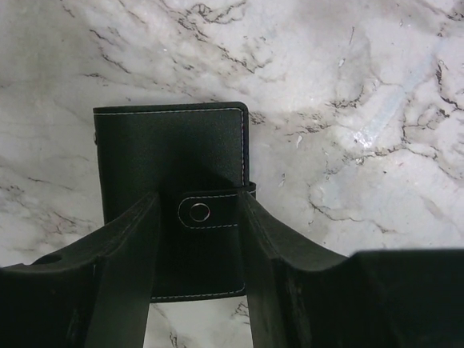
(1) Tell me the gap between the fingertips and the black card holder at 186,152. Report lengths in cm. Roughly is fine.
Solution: Around 2cm, I'd say.
